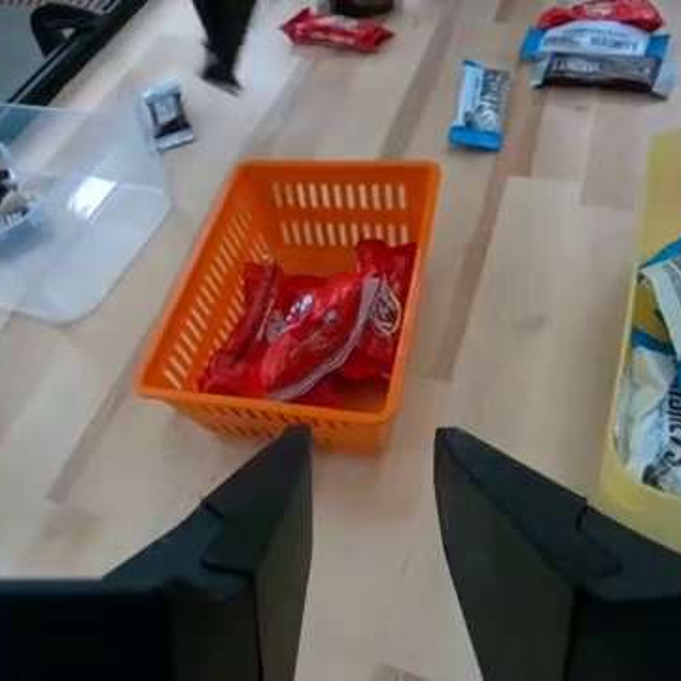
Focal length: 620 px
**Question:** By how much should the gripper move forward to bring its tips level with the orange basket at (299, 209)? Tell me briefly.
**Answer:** Estimated 25.6 centimetres.

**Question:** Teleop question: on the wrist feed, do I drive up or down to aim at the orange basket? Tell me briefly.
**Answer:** Looks like up.

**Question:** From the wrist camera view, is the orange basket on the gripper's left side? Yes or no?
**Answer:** yes

